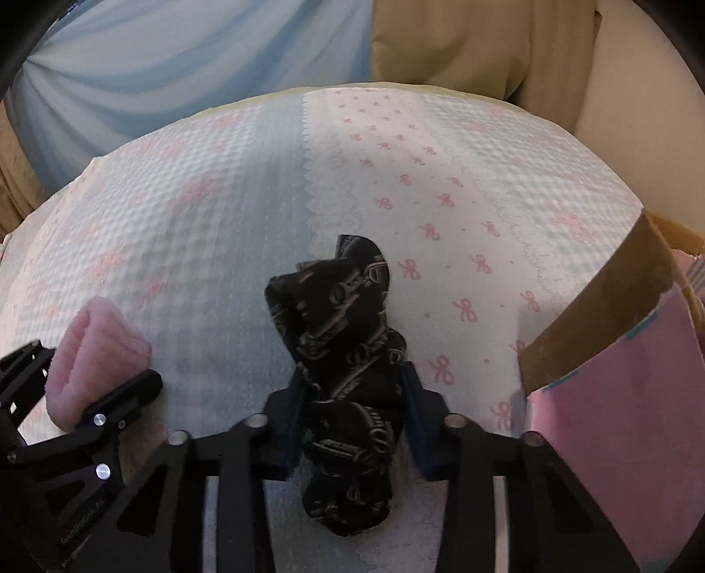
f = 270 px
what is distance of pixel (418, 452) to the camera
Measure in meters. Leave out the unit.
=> 0.071
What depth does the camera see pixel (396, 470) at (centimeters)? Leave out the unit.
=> 9.3
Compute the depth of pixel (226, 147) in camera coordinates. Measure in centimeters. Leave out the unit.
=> 23.7
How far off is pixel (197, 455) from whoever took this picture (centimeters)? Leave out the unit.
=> 6.2
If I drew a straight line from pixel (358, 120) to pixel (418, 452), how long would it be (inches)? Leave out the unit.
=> 12.1
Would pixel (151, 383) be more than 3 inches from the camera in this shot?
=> yep
